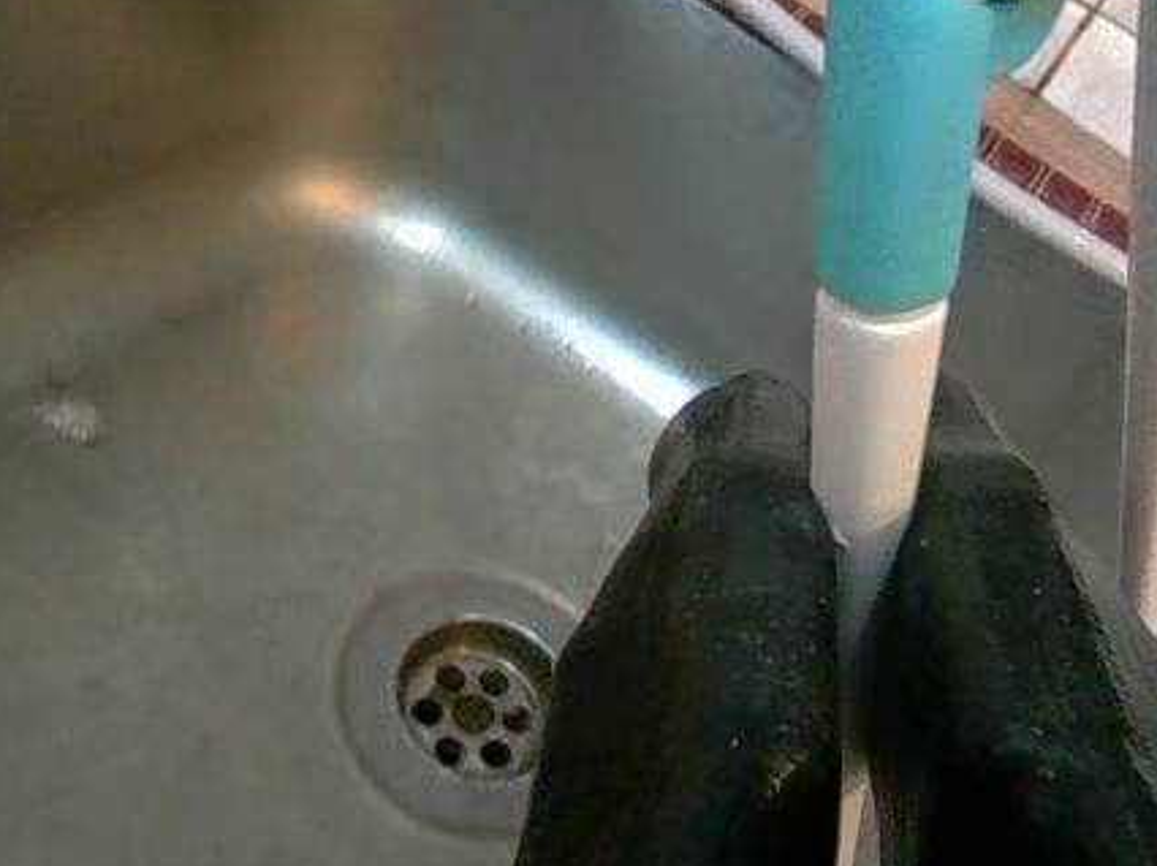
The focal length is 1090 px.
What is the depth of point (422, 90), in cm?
39.1
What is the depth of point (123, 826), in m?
0.260
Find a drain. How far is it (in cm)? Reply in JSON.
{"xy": [444, 663], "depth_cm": 32.5}
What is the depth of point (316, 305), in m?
0.389
